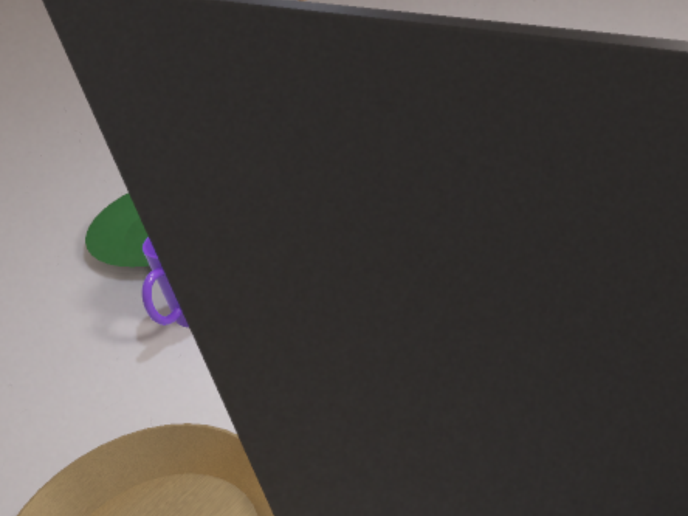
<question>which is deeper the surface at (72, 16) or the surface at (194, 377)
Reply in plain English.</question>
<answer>Of the surface at (72, 16) and the surface at (194, 377), the one sitting further away is the surface at (194, 377).</answer>
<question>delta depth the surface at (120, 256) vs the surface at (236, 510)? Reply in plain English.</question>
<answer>How much farther the surface at (120, 256) is than the surface at (236, 510) from the camera: 0.361 m.</answer>
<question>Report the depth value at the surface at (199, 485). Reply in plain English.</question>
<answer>The estimated depth of the surface at (199, 485) from the camera is 0.760 m.</answer>
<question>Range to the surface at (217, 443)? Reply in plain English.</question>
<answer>The distance from the camera to the surface at (217, 443) comes out to 0.757 m.</answer>
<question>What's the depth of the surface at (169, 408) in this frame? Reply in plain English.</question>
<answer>Measured from the camera, the surface at (169, 408) is 0.858 m away.</answer>
